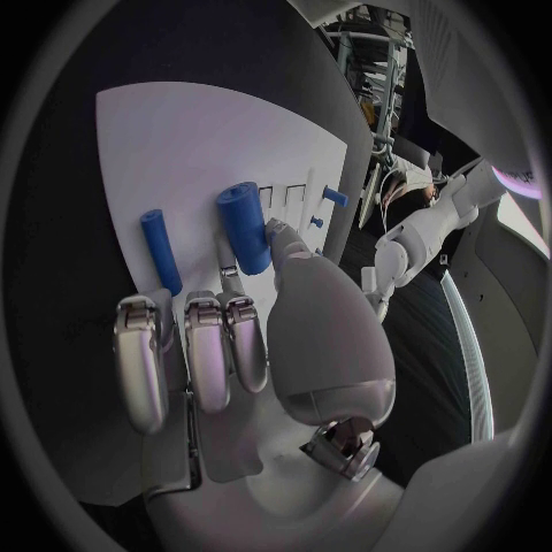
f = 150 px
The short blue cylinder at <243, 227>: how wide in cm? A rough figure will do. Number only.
3

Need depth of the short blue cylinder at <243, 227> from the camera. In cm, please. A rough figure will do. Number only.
12

